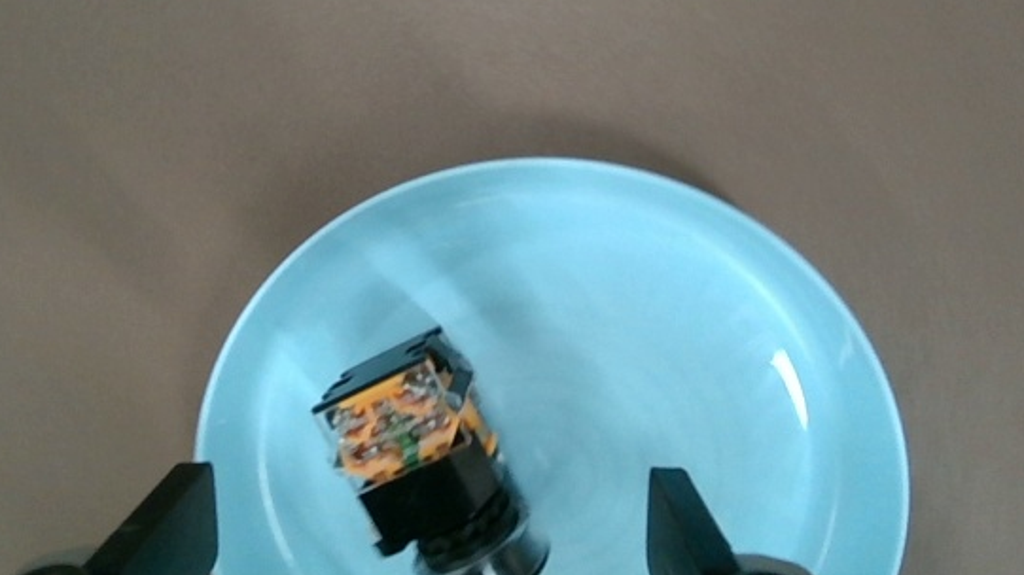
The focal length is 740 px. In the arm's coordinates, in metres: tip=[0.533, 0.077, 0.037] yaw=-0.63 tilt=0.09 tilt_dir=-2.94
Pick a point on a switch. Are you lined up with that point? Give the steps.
Switch: pixel (417, 458)
Spot straight below the gripper: (440, 467)
Gap right in the image ≈ -0.006 m
Gap up in the image ≈ 0.002 m
Image right, in the arm's axes = (cos(yaw), sin(yaw)) = (cos(-0.63), sin(-0.63)) = (0.808, -0.589)
Image up, in the arm's axes = (-sin(yaw), cos(yaw)) = (0.589, 0.808)
Move = gap right · image right + gap up · image up = -0.006 · (0.808, -0.589) + 0.002 · (0.589, 0.808) = (-0.004, 0.005) m
New position = tip + move = (0.533, 0.077) + (-0.004, 0.005) = (0.529, 0.082) m
Distance to move = √((-0.004)² + 0.005²) = 0.006 m
Lined up (within 0.02 m)? 0.006 < 0.02, so yes
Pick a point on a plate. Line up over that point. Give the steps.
Plate: pixel (661, 316)
Spot straight below the gripper: (440, 467)
Gap right in the image ≈ 0.058 m
Gap up in the image ≈ 0.032 m
Image right, in the arm's axes = (cos(yaw), sin(yaw)) = (cos(-0.63), sin(-0.63)) = (0.808, -0.589)
Image up, in the arm's axes = (-sin(yaw), cos(yaw)) = (0.589, 0.808)
Move = gap right · image right + gap up · image up = 0.058 · (0.808, -0.589) + 0.032 · (0.589, 0.808) = (0.066, -0.008) m
New position = tip + move = (0.533, 0.077) + (0.066, -0.008) = (0.599, 0.069) m
Distance to move = √(0.066² + (-0.008)²) = 0.066 m
Lined up before moving (within 0.02 m)? 0.066 ≥ 0.02, so no
